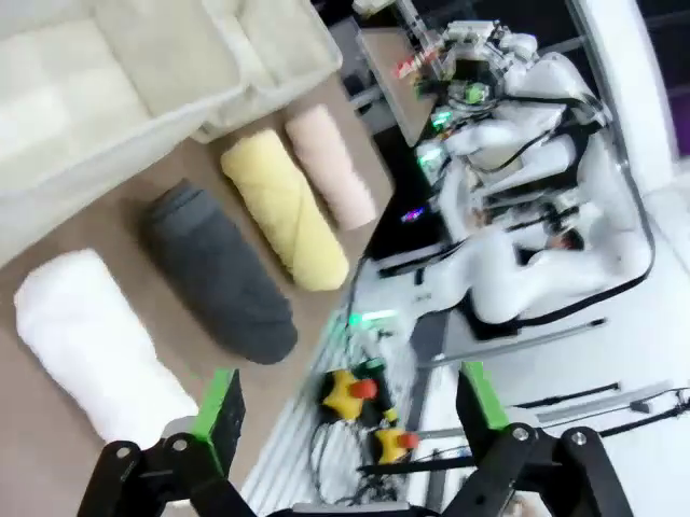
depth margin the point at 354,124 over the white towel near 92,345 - 68.5 cm
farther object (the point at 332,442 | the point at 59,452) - the point at 332,442
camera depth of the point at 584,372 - 229.7 cm
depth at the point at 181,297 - 37.4 cm
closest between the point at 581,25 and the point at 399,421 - the point at 399,421
